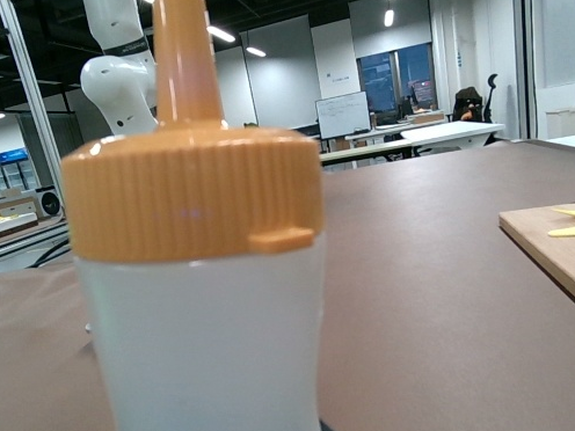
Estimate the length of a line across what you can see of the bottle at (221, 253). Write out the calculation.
Physical span: about 5.0 cm
Endpoints: (75, 262), (324, 248)
Apparent span = sqrt((324 - 75)^2 + (262 - 248)^2) = 249 px
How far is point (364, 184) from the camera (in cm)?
116.3
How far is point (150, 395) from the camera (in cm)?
8.6
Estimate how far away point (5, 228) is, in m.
1.803
